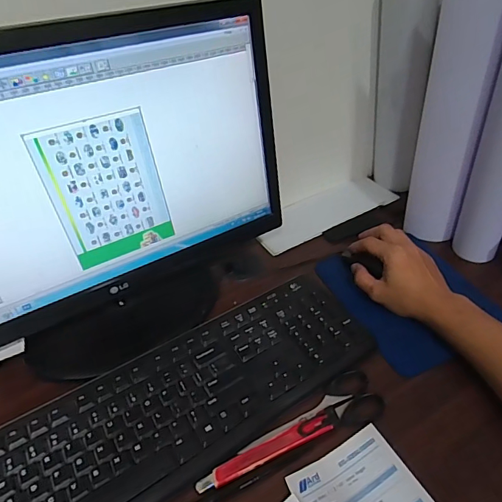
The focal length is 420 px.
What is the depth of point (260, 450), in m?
0.39
